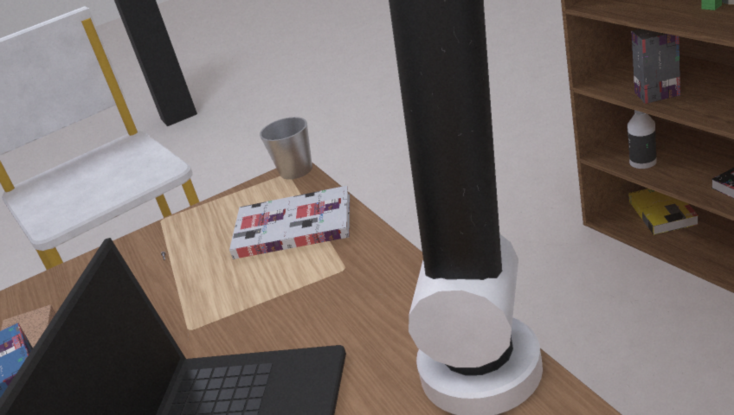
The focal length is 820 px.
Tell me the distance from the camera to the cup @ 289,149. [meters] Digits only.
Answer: 1.33
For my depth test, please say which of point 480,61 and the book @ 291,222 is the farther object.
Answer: book @ 291,222
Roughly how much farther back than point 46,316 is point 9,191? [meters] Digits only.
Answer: 1.17
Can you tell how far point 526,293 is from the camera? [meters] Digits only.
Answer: 2.14
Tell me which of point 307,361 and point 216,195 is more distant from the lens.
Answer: point 216,195
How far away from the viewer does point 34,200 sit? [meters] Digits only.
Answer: 2.20
